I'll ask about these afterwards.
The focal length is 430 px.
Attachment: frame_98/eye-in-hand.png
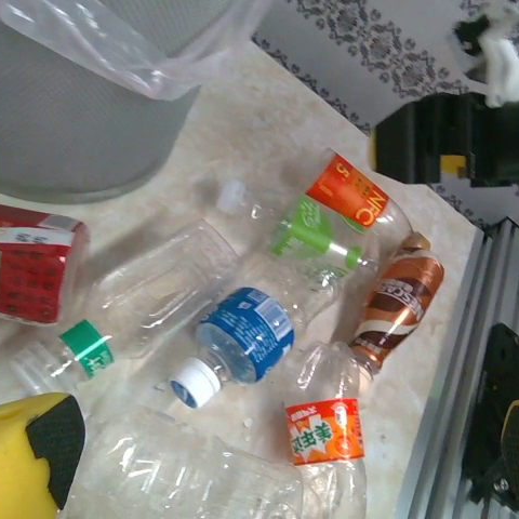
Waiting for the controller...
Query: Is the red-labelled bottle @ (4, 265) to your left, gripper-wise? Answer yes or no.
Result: yes
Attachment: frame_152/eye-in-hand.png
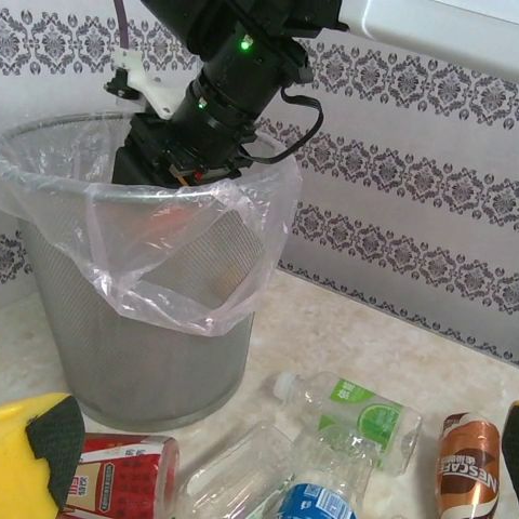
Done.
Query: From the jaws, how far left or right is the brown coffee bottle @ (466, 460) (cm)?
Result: right by 16.4 cm
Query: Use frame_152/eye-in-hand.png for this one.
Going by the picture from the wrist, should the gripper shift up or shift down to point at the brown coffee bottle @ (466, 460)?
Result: down
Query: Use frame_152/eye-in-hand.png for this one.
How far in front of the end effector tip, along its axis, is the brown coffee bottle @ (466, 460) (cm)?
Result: 20.7 cm
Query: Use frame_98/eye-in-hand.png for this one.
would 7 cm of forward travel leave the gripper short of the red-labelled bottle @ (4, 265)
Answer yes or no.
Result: yes
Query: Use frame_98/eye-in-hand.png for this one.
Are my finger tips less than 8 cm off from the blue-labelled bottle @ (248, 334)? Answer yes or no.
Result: no
